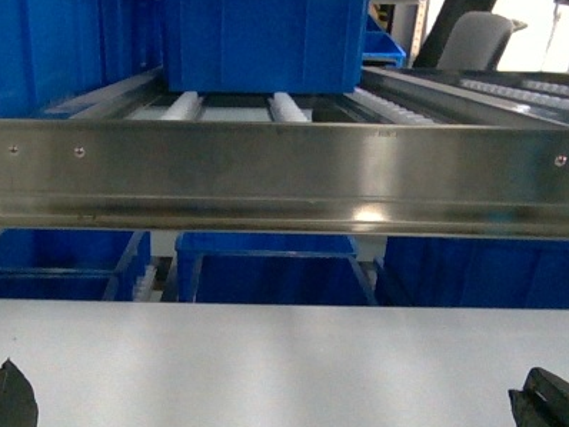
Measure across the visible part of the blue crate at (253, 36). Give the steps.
Actual size ≈ 31.0 cm
Edge pixels: (164, 36), (361, 38)
Size in pixels = sqrt((361 - 164)^2 + (38 - 36)^2) = 197 px
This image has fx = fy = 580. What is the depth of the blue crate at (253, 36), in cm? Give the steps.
Distance from the camera = focal length * actual size / size in pixels = 580 * 31.0 / 197 = 91.3 cm
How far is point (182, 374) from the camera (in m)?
0.49
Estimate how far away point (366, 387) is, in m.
0.48
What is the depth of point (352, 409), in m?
0.46
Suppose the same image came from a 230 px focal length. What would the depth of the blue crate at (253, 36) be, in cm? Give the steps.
Distance from the camera = focal length * actual size / size in pixels = 230 * 31.0 / 197 = 36.2 cm
